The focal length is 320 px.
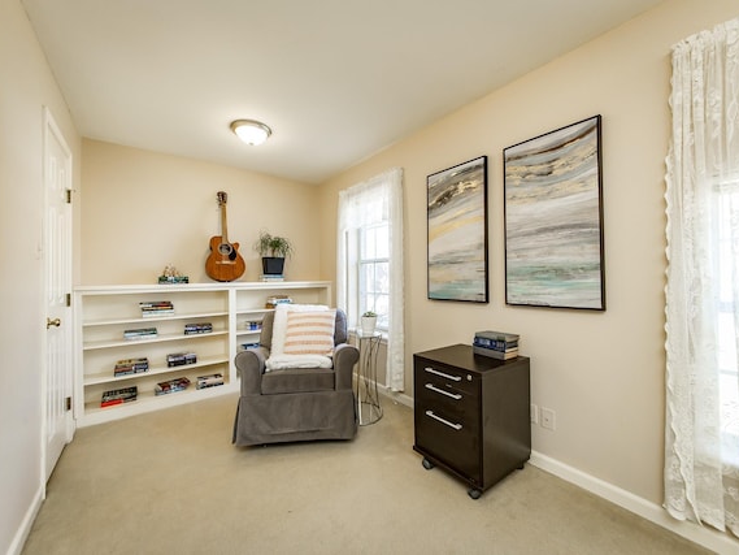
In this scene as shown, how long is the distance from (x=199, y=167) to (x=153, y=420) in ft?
8.09

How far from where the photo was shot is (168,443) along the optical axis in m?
2.24

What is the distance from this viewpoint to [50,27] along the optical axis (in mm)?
1580

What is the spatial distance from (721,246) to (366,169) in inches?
107

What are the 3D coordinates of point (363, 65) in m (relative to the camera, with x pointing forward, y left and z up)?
(1.93, 0.04, 1.26)

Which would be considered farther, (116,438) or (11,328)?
(116,438)

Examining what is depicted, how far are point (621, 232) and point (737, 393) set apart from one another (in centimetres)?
79

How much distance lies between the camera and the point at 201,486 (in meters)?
1.78

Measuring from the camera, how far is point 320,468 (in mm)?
1953

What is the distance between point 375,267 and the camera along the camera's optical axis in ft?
11.4

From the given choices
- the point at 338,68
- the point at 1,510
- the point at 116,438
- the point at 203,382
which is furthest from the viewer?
the point at 203,382

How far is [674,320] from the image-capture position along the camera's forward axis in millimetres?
1463

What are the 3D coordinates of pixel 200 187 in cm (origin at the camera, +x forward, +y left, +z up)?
(337, 180, 95)

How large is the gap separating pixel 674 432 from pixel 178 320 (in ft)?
12.2

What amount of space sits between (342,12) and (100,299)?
3.03 metres

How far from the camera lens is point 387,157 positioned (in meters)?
3.14

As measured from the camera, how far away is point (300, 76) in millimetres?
2008

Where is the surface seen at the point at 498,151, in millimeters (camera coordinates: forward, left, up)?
(2195, -859, 848)

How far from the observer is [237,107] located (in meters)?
2.34

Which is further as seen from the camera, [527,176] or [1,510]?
[527,176]

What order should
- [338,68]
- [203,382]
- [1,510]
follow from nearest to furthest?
[1,510] → [338,68] → [203,382]

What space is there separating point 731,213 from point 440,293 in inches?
62.1

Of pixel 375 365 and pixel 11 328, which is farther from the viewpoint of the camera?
pixel 375 365
